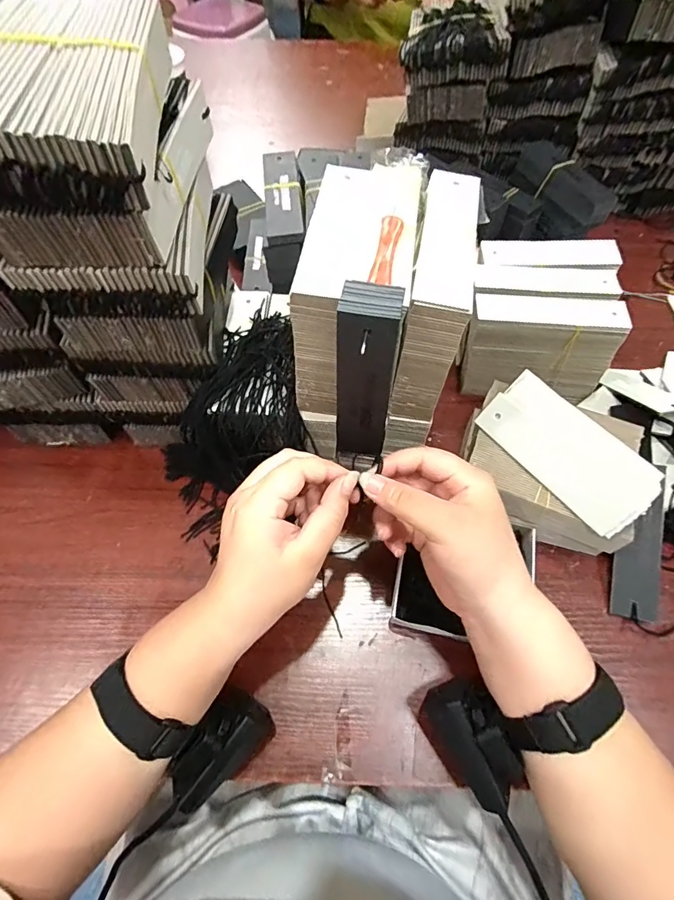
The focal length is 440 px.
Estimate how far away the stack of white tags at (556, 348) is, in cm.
43.1
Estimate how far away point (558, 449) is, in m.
0.338
